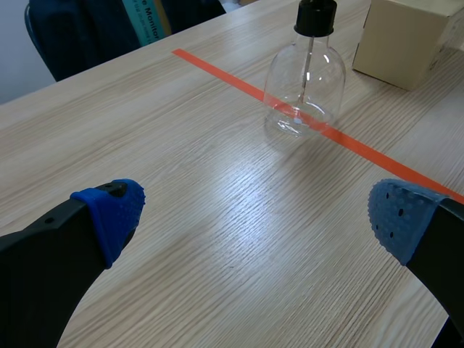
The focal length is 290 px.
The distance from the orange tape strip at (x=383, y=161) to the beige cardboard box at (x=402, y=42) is 0.182 m.
